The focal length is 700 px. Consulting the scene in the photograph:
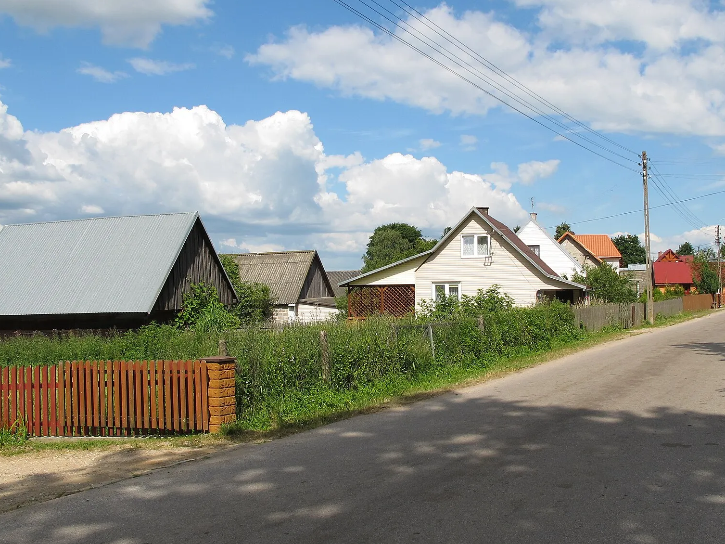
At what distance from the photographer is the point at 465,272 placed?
36550 mm

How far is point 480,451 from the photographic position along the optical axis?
8163mm

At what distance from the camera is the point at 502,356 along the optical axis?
1956 centimetres

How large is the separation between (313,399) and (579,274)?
32.2m

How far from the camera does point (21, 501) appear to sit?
23.9 ft

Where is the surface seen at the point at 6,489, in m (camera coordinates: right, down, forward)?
(-3.95, 2.42, 8.06)

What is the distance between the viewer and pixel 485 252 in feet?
119

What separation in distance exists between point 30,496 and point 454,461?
4.49m

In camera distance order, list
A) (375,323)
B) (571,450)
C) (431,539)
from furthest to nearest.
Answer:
1. (375,323)
2. (571,450)
3. (431,539)

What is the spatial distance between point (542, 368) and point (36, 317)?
58.1 ft

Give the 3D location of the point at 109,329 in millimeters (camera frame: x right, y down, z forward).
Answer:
(-8389, 1911, 23974)

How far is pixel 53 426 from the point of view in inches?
451

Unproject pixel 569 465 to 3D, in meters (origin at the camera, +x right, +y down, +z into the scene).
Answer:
(2.22, 2.07, 7.33)

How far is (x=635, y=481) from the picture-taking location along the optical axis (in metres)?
6.65

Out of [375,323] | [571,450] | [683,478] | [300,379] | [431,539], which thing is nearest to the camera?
[431,539]

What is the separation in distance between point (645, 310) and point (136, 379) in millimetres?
35137

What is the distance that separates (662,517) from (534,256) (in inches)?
1288

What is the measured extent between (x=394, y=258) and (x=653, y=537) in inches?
2875

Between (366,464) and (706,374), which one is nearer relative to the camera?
(366,464)

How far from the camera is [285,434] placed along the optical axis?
10.1 meters

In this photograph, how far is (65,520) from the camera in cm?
628

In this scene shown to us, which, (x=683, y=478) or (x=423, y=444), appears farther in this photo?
(x=423, y=444)

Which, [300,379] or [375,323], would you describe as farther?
[375,323]
